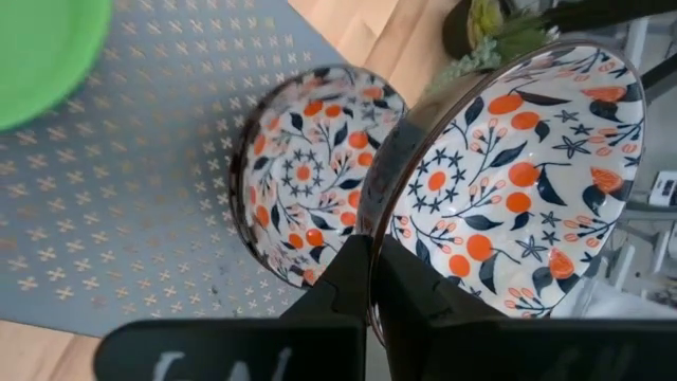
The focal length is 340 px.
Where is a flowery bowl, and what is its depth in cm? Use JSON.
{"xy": [290, 234], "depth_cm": 17.9}
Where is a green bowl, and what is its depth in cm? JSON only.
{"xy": [53, 30], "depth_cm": 14.4}
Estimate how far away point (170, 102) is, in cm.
18.6
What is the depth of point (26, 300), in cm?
16.8
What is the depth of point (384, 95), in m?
0.179
